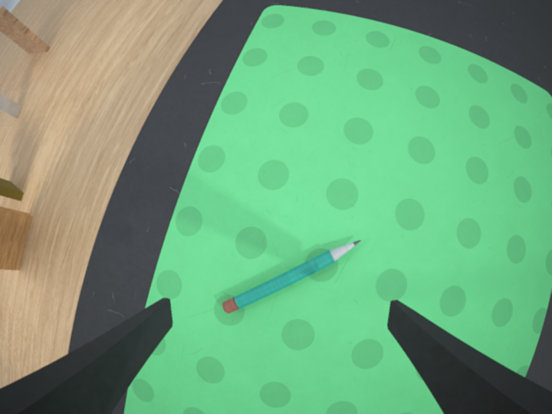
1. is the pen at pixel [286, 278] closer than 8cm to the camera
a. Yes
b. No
b.
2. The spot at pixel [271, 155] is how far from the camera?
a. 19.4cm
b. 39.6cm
a.
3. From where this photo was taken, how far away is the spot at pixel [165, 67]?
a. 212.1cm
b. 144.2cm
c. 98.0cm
c.
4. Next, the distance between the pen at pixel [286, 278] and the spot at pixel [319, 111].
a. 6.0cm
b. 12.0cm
b.
